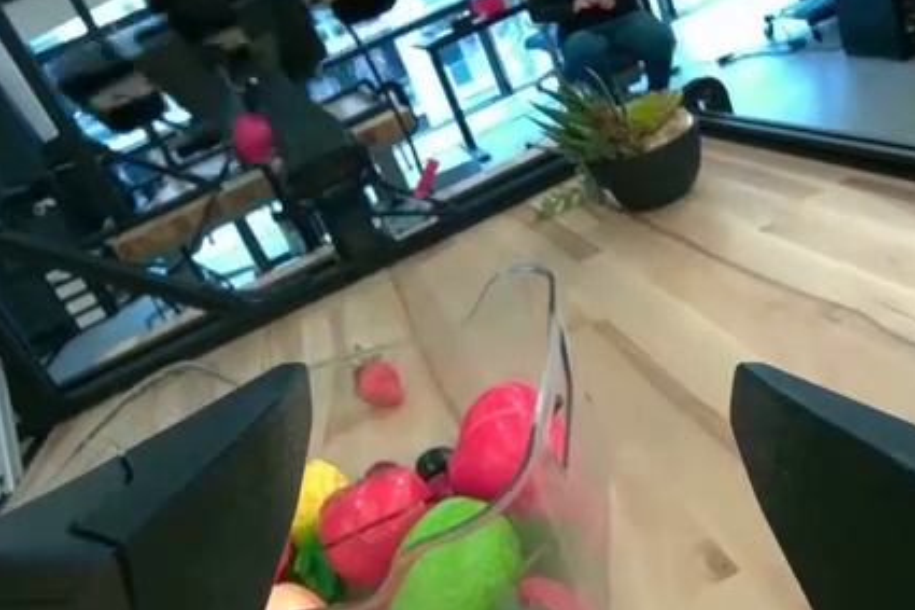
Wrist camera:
**how far sideways is the strawberry at (375, 373) from the tool tip
Answer in centimeters.**
Left: 8.1 cm

**How far does the hand have to reach forward to get level with the red apple at (371, 511)? Answer in centimeters.**
15.2 cm

**What's the planar correction from the current tool axis to the red apple at (371, 511)? Answer in centimeters.**
Left: 5.5 cm / down: 14.6 cm

